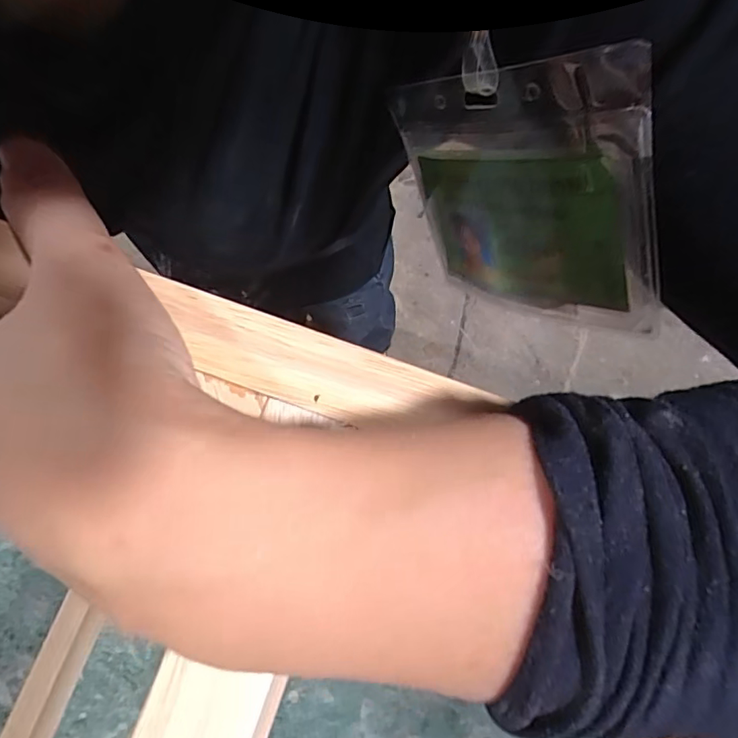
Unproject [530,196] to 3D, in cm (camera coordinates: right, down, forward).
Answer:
(4.8, -5.1, 15.2)

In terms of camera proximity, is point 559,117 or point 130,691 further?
point 130,691

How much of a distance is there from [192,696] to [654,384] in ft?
4.972

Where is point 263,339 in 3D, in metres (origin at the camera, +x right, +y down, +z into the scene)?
(-0.030, -0.008, 0.146)

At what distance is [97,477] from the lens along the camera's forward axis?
0.295 ft

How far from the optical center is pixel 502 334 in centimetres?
145.3

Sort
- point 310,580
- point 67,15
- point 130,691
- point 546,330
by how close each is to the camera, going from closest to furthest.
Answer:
1. point 310,580
2. point 67,15
3. point 130,691
4. point 546,330

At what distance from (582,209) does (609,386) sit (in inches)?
56.18

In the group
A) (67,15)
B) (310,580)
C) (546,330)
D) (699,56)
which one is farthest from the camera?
(546,330)

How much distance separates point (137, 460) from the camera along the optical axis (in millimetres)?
90

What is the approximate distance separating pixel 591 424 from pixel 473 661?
0.156 feet

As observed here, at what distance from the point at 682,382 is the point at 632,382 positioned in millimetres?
135

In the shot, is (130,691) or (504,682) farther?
(130,691)

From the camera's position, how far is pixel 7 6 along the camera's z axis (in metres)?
0.186

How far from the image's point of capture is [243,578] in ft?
0.284

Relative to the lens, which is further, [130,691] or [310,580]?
[130,691]

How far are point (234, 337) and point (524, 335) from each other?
4.533ft

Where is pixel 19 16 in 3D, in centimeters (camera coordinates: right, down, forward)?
(-12.8, -12.9, 18.8)

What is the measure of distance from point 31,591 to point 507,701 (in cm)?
75.4

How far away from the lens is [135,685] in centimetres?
62.9

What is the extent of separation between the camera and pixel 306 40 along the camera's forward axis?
0.178 m

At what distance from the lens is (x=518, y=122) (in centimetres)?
14.5

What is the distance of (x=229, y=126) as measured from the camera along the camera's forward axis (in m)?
0.203
